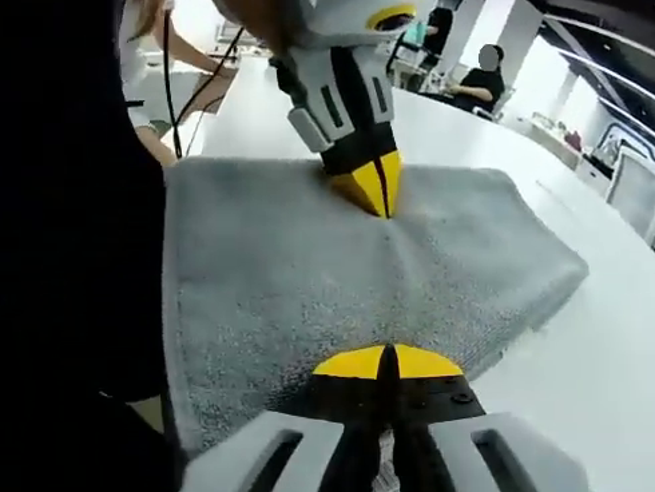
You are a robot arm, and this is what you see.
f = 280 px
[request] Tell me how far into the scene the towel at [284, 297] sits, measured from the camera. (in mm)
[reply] 133
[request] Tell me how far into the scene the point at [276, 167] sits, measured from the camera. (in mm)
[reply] 198
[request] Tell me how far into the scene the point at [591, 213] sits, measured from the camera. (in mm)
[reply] 431
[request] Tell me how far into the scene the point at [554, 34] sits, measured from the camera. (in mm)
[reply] 2725
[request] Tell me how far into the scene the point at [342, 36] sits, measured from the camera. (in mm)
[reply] 127
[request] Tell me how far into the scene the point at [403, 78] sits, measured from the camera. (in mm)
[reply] 1991
